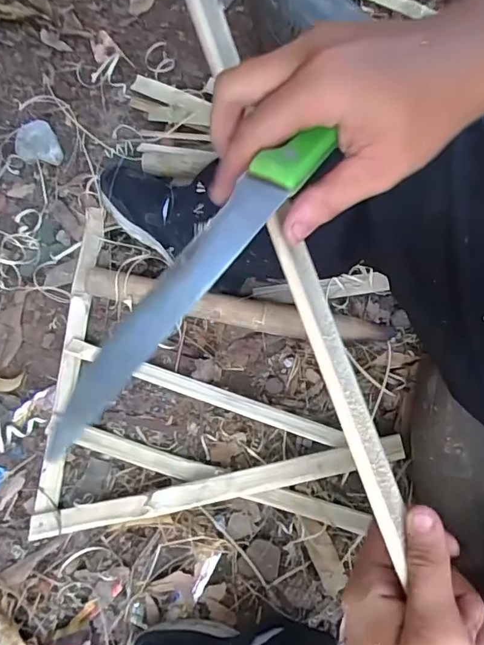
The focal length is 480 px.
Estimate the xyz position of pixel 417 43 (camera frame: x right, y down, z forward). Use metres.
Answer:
(0.078, -0.123, 0.207)

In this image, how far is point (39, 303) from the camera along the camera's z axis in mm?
780

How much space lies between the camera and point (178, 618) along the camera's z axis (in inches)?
24.78

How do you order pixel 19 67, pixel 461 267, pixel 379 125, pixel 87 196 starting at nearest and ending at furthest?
pixel 379 125, pixel 461 267, pixel 87 196, pixel 19 67

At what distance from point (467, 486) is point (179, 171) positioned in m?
0.616

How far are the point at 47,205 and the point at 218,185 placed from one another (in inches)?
27.03

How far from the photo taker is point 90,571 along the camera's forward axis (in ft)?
2.153

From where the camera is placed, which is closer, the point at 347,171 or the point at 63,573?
the point at 347,171

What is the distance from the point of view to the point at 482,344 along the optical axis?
42.2 centimetres

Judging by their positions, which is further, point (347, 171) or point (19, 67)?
point (19, 67)

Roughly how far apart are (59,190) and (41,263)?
0.135 m

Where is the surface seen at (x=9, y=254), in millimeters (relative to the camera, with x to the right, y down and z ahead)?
(-371, -109, 805)

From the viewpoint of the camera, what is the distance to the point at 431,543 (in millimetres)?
222

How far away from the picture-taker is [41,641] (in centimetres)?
63.2

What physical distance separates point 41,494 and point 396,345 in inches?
21.49

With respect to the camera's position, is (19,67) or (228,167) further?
(19,67)

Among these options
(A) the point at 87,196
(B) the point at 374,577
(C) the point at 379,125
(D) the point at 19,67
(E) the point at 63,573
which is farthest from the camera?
(D) the point at 19,67

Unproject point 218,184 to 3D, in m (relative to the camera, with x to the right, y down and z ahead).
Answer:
(-0.011, -0.069, 0.243)

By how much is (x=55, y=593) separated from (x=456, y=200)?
2.228ft

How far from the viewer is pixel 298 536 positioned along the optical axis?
0.632 metres

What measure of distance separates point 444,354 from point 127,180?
0.541 meters

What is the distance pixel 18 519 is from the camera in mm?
683

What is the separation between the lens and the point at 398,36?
20.7 centimetres
